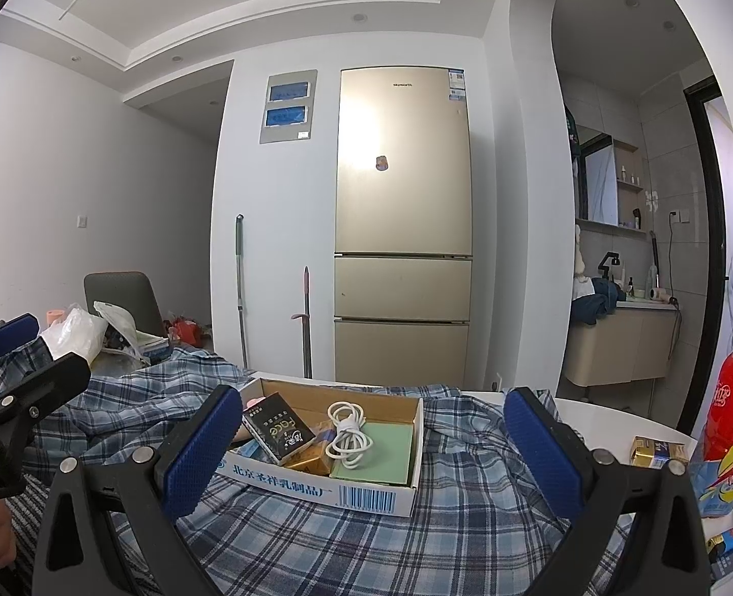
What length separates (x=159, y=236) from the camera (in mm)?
2649

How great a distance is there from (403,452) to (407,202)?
97.8 centimetres

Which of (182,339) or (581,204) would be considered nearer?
(581,204)

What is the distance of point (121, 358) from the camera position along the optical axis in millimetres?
437

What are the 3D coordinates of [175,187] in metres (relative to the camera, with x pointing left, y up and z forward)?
(2.072, 1.199, 2.782)

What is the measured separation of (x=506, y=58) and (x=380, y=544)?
70.49 inches

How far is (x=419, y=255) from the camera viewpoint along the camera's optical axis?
1.135 m

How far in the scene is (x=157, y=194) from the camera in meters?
2.537

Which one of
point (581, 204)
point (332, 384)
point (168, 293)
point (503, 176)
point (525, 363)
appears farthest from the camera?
point (168, 293)

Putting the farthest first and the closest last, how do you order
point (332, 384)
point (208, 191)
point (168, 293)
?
point (208, 191), point (168, 293), point (332, 384)

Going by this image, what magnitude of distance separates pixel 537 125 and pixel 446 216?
643 mm

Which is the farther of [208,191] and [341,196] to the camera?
[208,191]

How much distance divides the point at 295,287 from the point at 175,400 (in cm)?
138.2

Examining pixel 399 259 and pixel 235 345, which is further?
pixel 235 345

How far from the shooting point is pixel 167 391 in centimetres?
38.7

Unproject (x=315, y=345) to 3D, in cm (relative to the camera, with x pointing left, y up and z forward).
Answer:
(29.1, -27.3, 175.9)

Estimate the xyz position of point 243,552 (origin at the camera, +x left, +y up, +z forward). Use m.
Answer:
(0.096, -0.197, 0.168)

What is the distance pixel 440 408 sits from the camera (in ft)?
1.393

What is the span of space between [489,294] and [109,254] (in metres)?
2.956

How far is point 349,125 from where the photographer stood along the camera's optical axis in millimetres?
1100

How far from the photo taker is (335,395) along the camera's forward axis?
0.415m

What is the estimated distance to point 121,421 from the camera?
0.923 feet

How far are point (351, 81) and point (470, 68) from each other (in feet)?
3.071
